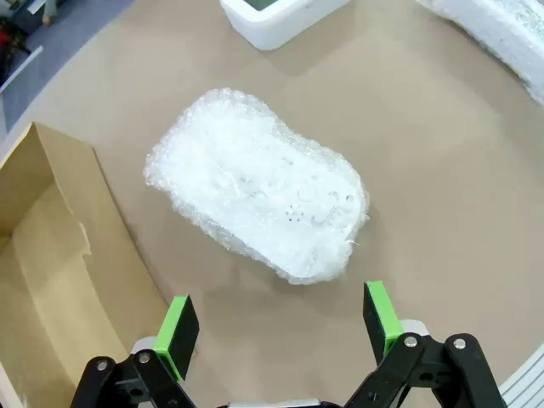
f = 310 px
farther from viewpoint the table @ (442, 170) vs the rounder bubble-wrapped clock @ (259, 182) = The table
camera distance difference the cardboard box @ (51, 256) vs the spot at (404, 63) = 0.04 m
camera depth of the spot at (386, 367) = 0.08 m
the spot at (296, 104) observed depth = 0.26 m
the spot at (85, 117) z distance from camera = 0.30 m
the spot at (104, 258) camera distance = 0.21 m
